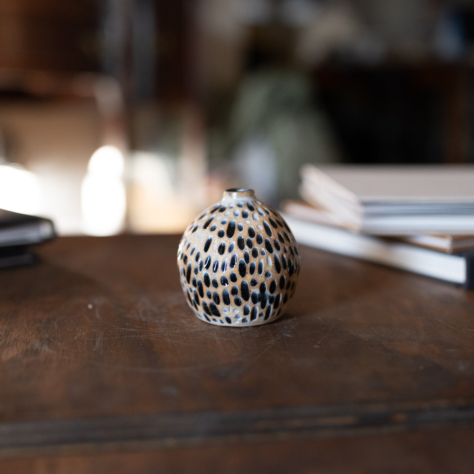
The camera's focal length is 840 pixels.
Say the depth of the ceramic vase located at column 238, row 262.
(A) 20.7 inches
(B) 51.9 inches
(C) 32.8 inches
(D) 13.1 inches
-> A
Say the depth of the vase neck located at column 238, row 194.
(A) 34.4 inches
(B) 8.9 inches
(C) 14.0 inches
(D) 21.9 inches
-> D
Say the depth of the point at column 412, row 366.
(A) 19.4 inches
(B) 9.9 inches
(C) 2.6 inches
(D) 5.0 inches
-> A
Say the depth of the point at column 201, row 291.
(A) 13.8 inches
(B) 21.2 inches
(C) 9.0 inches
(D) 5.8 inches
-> B
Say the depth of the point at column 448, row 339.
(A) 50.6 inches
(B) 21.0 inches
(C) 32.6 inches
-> B
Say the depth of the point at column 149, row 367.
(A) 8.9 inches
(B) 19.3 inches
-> B
